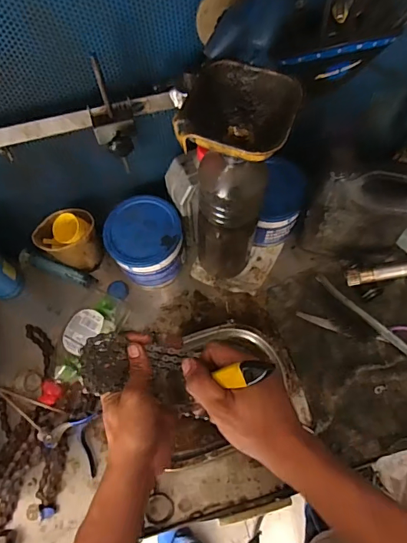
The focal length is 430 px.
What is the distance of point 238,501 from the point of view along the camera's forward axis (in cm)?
51.7

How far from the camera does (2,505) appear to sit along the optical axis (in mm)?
531

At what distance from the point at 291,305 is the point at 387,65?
1.091 ft

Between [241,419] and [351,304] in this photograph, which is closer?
[241,419]

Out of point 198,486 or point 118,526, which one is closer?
point 118,526

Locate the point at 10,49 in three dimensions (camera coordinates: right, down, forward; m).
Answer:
(-0.178, -0.206, 0.405)

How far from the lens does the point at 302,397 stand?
0.568m

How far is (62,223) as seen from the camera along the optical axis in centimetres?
58.1

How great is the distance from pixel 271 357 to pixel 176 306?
0.155 metres

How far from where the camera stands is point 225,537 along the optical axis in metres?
1.223

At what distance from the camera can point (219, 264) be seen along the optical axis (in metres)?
0.616

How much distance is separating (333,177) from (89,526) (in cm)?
44.3

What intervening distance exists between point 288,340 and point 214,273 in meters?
0.145

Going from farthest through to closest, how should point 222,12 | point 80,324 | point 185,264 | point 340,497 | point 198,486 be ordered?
1. point 185,264
2. point 80,324
3. point 198,486
4. point 222,12
5. point 340,497

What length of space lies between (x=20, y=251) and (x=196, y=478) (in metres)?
0.404

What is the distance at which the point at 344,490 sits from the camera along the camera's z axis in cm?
35.9

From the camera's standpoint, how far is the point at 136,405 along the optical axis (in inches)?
16.62

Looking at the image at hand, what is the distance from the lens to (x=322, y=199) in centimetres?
53.0

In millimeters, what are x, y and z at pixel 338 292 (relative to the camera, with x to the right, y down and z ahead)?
(197, 30, 616)

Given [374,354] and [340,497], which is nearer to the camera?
[340,497]

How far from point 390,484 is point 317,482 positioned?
3.480 feet

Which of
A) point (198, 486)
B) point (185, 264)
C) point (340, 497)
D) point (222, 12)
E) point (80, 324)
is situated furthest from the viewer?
point (185, 264)

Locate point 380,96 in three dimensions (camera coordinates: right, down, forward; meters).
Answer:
(0.243, -0.240, 0.581)
